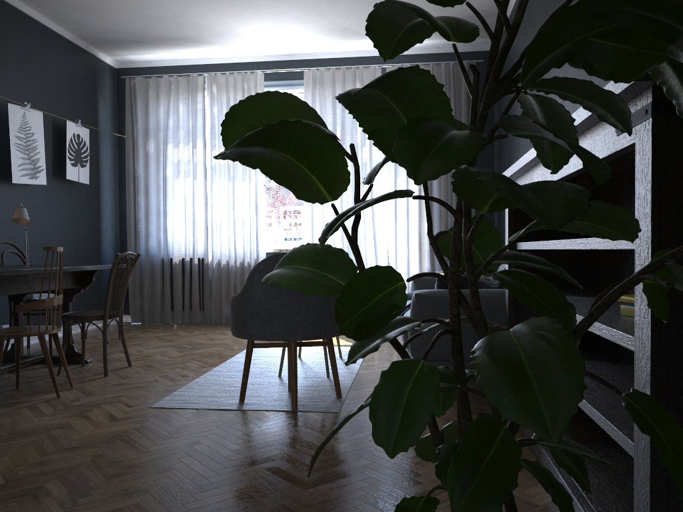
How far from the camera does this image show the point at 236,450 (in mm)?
2420

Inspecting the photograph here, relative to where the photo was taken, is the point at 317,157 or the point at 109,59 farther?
the point at 109,59

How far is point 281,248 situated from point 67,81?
2757 millimetres

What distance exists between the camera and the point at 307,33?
19.5 feet

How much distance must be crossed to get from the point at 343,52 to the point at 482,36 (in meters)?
1.49

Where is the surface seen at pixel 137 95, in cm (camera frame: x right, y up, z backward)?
(-231, 192, -669)

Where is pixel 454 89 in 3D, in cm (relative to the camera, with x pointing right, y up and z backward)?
(118, 185, -619)

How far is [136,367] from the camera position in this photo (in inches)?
165

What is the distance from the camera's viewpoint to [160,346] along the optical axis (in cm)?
510

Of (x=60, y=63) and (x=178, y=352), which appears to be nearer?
(x=178, y=352)

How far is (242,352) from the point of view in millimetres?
4739

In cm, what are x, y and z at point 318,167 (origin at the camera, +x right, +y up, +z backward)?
(-3, 14, -86)

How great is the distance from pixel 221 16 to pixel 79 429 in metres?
4.14

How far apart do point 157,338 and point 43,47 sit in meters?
2.91

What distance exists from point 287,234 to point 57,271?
367cm

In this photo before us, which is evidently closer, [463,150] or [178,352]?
[463,150]

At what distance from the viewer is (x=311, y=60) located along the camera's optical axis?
259 inches

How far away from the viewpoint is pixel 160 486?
206 cm

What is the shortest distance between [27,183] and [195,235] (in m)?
1.87

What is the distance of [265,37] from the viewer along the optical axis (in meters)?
6.05

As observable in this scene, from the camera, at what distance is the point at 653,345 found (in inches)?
45.7

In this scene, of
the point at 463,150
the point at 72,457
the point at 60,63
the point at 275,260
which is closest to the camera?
the point at 463,150

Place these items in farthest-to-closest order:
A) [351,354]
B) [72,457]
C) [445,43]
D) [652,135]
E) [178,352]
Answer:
1. [445,43]
2. [178,352]
3. [72,457]
4. [652,135]
5. [351,354]
